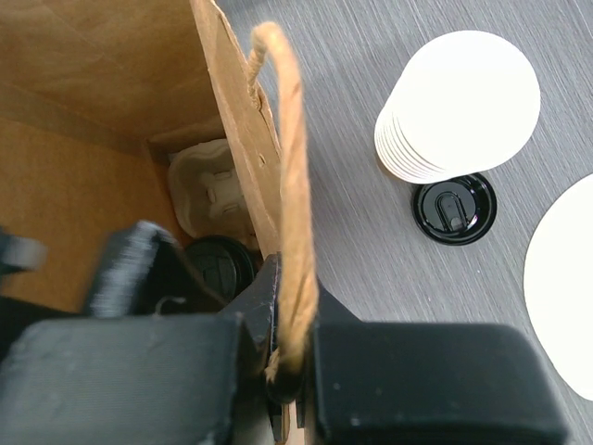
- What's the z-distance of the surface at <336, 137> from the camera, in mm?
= 428
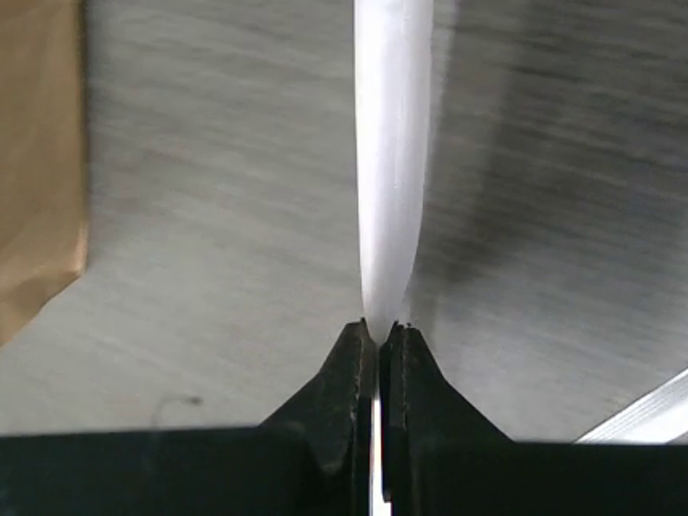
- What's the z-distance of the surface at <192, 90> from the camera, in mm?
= 149
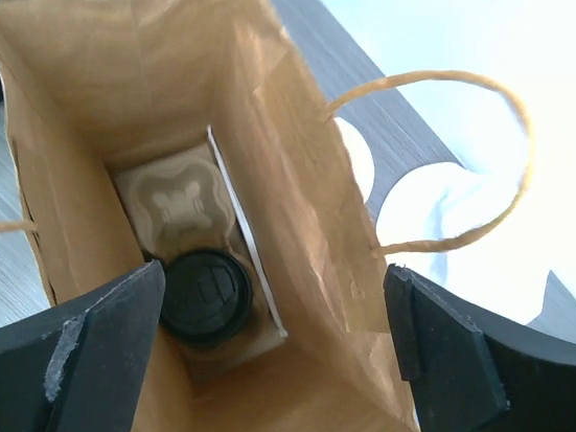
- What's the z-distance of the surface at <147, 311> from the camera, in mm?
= 129
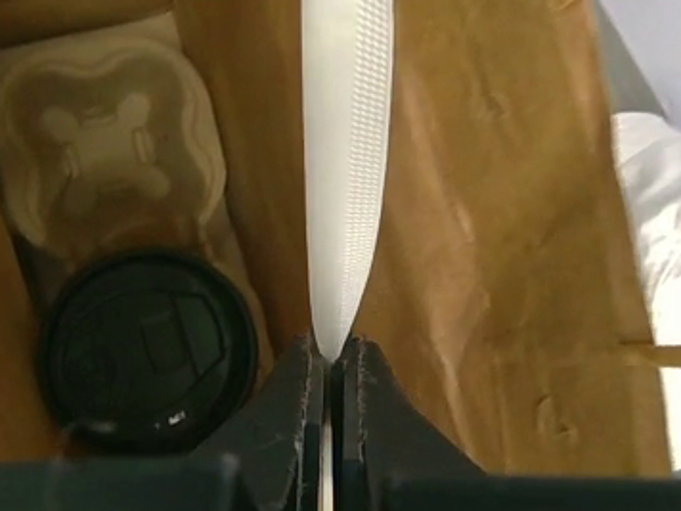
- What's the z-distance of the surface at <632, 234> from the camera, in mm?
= 147
